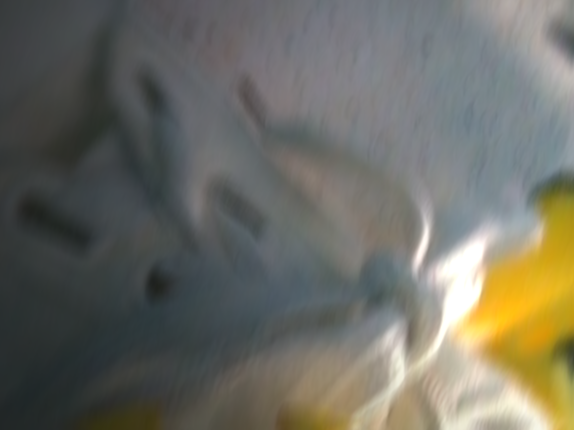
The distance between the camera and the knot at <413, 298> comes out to 10.5 cm.
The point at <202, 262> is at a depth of 11.7 cm.
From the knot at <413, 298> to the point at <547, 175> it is 22.3 cm.
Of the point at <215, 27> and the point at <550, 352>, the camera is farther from the point at <215, 27>.
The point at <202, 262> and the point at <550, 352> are 10.4 cm apart.
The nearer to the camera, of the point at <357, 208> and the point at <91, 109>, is the point at <91, 109>.
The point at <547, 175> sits 30.3 cm from the camera.
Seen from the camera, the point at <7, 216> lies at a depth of 11.3 cm.
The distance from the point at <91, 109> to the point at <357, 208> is 12.5 cm.
